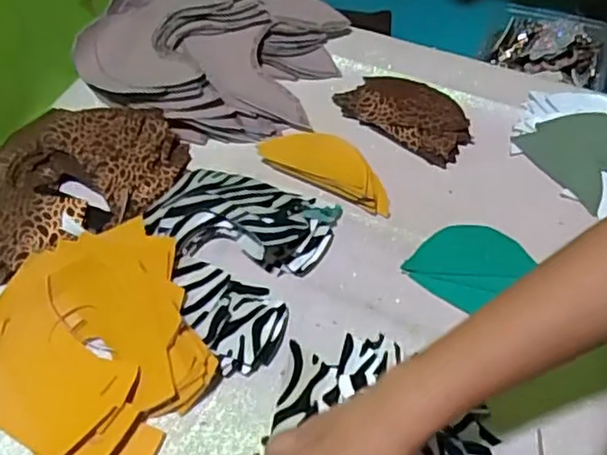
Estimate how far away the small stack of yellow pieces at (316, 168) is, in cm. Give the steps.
Edges: (256, 144), (390, 208)
Physical size ≈ 14.4 cm
Size in pixels = √((390 − 256)² + (208 − 144)²) = 148 px
Focal length ≈ 660 px
Distance = focal length × physical size ÷ size in pixels = 660 × 14.4 ÷ 148 = 64.2 cm
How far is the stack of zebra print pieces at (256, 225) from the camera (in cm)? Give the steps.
Edges: (149, 209), (332, 240)
Physical size ≈ 16.6 cm
Size in pixels = √((332 − 149)² + (240 − 209)²) = 186 px
Distance = focal length × physical size ÷ size in pixels = 660 × 16.6 ÷ 186 = 58.9 cm
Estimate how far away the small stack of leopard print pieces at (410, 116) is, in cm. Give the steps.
Edges: (335, 94), (456, 160)
Physical size ≈ 14.4 cm
Size in pixels = √((456 − 335)² + (160 − 94)²) = 138 px
Distance = focal length × physical size ÷ size in pixels = 660 × 14.4 ÷ 138 = 68.9 cm
